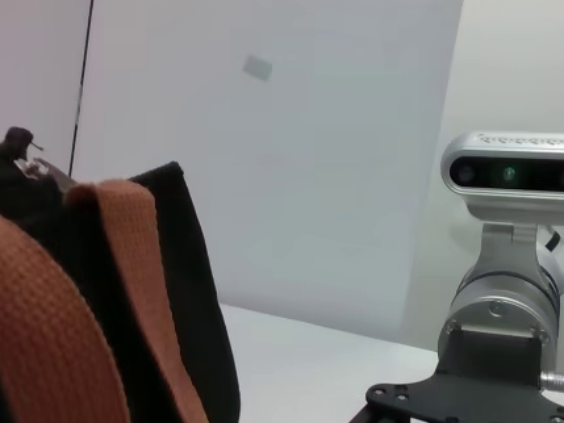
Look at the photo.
true distance point <288, 343> to point <321, 417>: 0.182m
depth at point <384, 155>: 0.902m
point <288, 343> distance from lens: 0.848m
farther from viewpoint point <321, 417> vs point <387, 285>: point <387, 285>
point <272, 185> depth (from camera): 0.921m
depth at point <330, 62>: 0.891m
point <220, 116> camera depth: 0.916m
dist point <387, 285> to point <272, 185>: 0.177m
